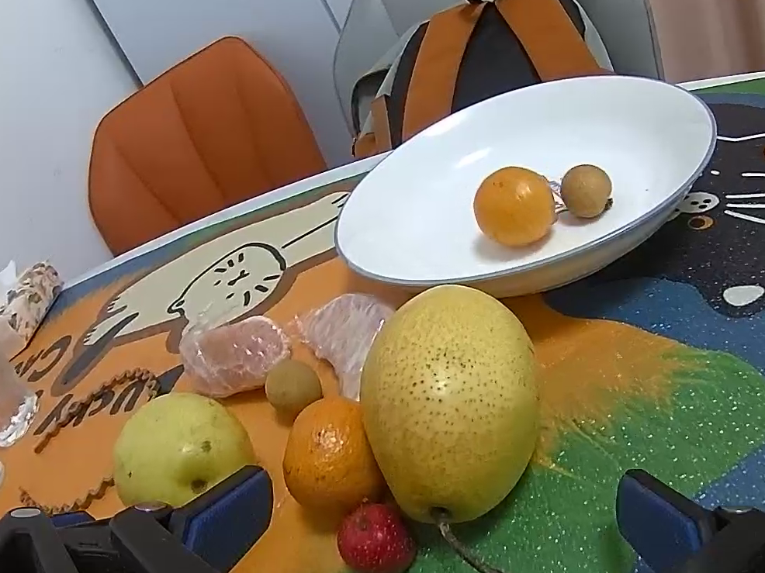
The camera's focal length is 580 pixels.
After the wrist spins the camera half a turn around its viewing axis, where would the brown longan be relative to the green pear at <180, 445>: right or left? left
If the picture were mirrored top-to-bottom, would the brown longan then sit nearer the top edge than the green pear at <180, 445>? no
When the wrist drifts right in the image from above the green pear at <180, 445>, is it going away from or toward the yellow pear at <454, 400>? toward
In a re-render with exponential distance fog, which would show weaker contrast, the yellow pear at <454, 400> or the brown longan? the brown longan
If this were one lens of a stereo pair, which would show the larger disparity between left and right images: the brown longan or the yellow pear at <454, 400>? the yellow pear
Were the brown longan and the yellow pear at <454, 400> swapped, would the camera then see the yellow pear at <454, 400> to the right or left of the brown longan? right
